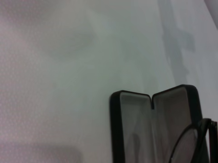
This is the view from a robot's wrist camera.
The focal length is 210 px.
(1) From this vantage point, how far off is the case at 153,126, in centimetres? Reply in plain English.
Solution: Relative to the camera, the case at 153,126 sits at a depth of 26.3 centimetres.
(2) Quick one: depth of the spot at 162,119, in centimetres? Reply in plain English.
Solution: The depth of the spot at 162,119 is 25.3 centimetres.
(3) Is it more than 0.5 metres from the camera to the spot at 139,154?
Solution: No.
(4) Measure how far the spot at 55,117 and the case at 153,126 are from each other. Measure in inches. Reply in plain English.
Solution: Taking depth into account, the spot at 55,117 and the case at 153,126 are 5.2 inches apart.
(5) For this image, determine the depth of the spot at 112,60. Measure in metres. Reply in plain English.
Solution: In this image, the depth of the spot at 112,60 is roughly 0.257 metres.
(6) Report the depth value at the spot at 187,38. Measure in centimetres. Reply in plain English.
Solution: Looking through the camera, the spot at 187,38 is about 46.3 centimetres away.
